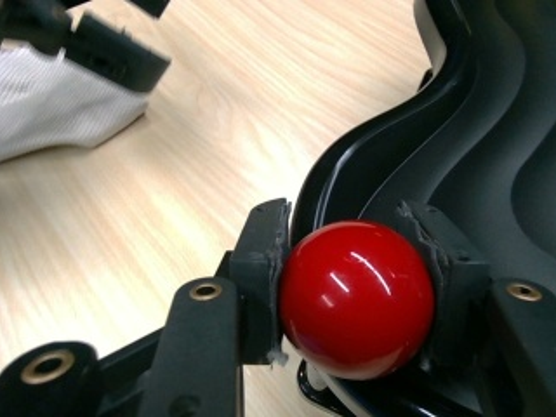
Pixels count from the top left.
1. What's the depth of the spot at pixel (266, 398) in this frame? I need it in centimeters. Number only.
19.2
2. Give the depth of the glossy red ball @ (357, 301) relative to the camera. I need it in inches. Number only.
2.8
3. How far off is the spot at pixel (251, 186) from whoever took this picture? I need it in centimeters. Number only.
26.2
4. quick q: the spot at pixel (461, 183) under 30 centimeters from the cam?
Yes
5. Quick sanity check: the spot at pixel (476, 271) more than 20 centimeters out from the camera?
No
